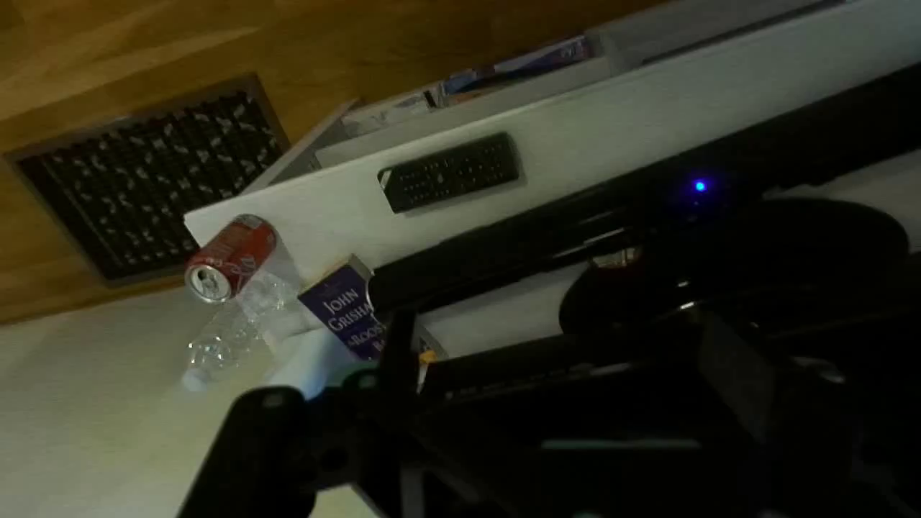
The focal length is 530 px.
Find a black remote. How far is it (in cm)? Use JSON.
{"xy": [450, 173], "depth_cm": 61.1}
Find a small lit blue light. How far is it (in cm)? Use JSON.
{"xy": [700, 186], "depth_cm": 52.9}
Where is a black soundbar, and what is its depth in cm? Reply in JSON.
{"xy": [504, 252], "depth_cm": 60.7}
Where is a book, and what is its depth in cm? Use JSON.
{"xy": [342, 306], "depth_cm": 74.0}
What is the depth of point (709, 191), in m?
0.53
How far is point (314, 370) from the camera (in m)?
0.76
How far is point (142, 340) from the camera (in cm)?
151.1
